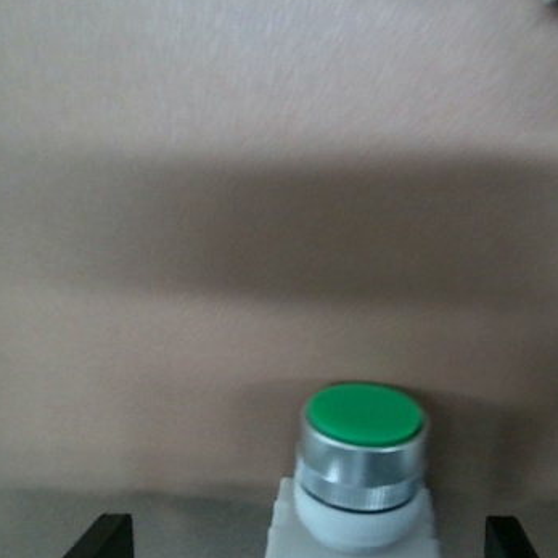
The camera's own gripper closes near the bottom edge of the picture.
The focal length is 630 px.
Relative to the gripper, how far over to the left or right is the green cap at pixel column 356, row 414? I need to move sideways to line up with the green cap at pixel column 356, row 414, and the move is 1.2 centimetres right.
